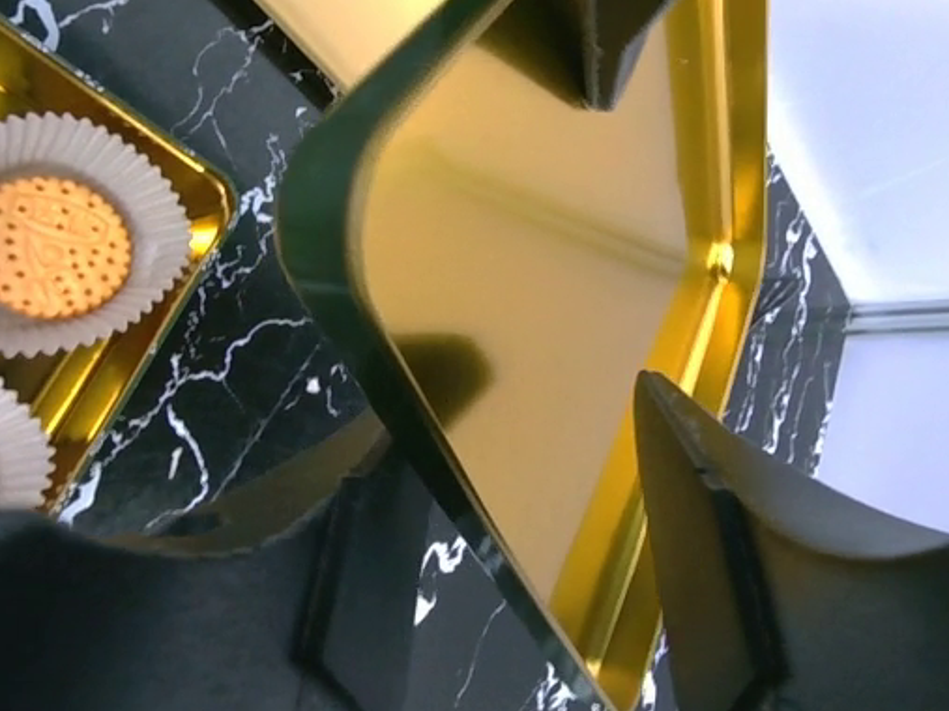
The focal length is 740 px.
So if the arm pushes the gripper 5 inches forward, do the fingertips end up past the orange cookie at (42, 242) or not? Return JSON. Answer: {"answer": true}
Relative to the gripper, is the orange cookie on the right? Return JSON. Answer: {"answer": false}
